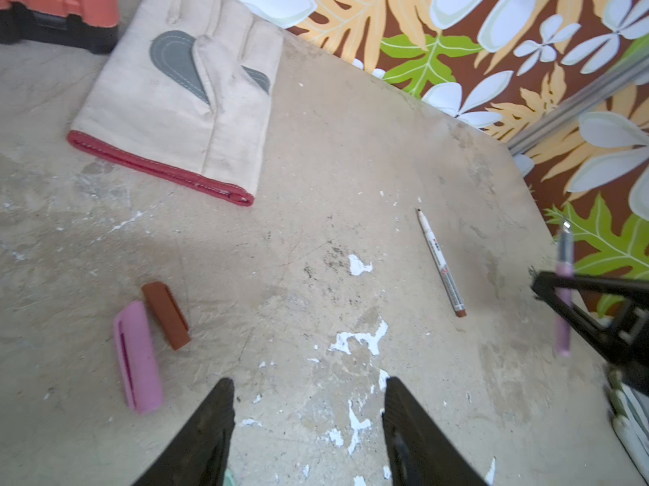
> I want to know how far the surface at (121, 467) is from the camera. A rough figure will do.
~14cm
> Along the viewing direction, how far away is the surface at (35, 139)? A rough figure will do.
~17cm
> Checking: how far is the surface at (544, 346) from my camera right now? A rough figure will do.
~41cm
